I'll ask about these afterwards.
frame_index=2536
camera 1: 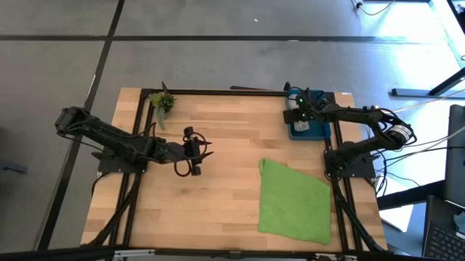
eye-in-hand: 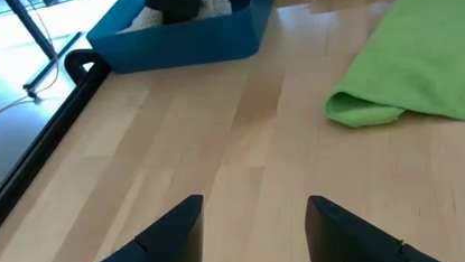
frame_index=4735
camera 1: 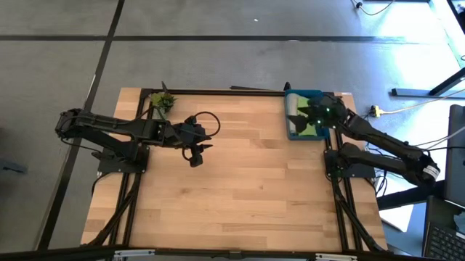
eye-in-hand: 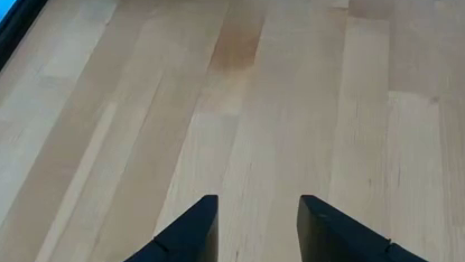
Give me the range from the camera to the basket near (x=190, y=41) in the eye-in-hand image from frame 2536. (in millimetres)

488 millimetres

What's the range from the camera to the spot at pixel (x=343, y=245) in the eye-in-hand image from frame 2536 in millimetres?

76 millimetres

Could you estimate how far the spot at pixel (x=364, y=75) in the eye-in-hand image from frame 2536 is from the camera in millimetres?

376 millimetres

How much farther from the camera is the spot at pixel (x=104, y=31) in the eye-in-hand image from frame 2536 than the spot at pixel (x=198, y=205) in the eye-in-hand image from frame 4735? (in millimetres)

469 millimetres

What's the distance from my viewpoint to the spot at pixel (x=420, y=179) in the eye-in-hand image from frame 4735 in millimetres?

317 millimetres

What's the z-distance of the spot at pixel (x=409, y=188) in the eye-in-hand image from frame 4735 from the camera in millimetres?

313 millimetres

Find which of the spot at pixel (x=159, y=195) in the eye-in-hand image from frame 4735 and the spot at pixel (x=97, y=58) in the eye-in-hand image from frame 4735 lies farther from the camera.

the spot at pixel (x=97, y=58) in the eye-in-hand image from frame 4735

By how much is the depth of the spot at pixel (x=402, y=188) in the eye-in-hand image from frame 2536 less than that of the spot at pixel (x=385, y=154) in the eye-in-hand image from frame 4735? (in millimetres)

46 millimetres

